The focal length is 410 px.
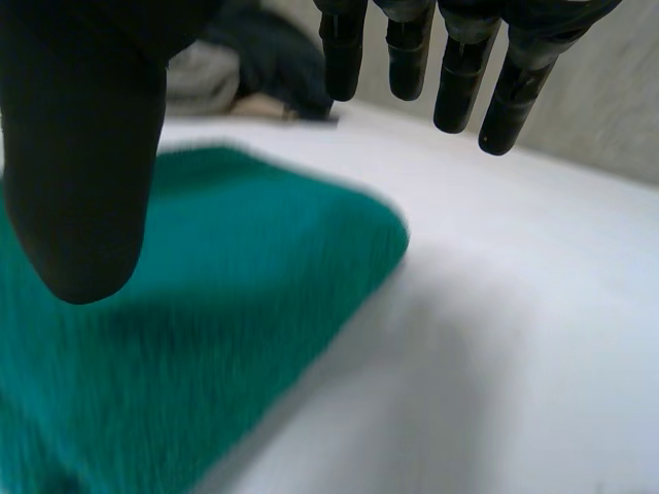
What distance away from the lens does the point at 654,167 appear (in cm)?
51.9

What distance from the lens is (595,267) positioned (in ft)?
0.98

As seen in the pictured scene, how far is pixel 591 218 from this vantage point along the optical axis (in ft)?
1.26

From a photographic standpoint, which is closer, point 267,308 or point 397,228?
point 267,308

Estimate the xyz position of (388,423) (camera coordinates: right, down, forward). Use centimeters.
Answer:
(2.5, 7.2, 16.2)

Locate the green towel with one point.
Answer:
[185, 340]

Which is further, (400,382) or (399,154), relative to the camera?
(399,154)

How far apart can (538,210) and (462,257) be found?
149mm

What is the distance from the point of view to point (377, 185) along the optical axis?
0.39 metres

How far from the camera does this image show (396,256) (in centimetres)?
24.9

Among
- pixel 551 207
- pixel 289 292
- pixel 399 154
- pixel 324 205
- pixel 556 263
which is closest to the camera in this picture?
pixel 289 292

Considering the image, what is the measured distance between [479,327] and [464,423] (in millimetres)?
67

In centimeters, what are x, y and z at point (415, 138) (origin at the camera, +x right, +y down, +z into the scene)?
(12.6, -14.9, 57.3)

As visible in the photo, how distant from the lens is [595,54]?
1.709 feet

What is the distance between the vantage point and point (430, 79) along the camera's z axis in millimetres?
668

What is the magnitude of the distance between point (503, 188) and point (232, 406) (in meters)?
0.37

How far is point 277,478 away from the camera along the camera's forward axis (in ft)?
0.45

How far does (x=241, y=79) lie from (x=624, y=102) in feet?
1.63
